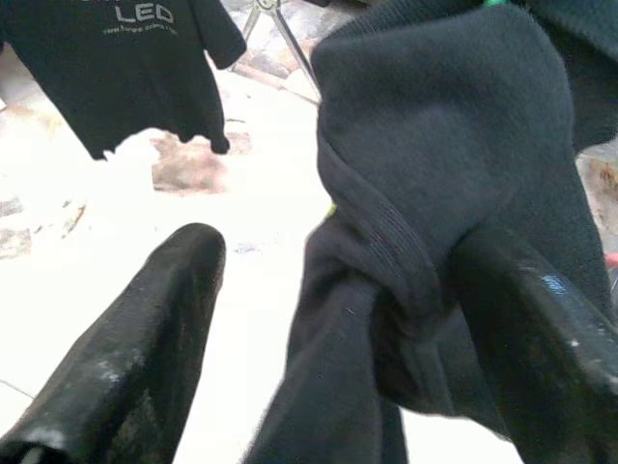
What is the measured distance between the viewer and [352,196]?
0.10 metres

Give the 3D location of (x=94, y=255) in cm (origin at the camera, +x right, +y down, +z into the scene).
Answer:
(-53.2, 5.2, 95.2)

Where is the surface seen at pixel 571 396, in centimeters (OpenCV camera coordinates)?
(3.8, 2.4, 5.6)

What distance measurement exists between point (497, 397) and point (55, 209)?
3.915 feet

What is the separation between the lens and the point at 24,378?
31.89 inches

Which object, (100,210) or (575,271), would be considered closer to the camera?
(575,271)

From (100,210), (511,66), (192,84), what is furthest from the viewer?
(100,210)

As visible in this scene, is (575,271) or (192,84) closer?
(575,271)

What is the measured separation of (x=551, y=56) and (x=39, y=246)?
3.765 feet

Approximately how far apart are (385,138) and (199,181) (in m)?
1.04

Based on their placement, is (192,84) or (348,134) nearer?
(348,134)

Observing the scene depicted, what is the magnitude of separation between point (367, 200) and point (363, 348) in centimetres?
3.4

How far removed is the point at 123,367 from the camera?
0.178ft

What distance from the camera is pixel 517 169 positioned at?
91mm

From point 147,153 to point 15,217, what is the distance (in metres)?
0.38

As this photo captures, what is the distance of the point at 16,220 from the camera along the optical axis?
100.9 cm

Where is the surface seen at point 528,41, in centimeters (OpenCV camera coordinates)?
(4.9, -4.3, 8.5)

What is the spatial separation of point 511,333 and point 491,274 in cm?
1.2

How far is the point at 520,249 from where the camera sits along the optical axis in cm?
7.5

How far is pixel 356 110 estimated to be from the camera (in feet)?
0.33

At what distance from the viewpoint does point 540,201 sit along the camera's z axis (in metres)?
0.10

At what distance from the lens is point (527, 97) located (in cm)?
8.7

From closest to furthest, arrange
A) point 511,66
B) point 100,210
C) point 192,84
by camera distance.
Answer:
1. point 511,66
2. point 192,84
3. point 100,210
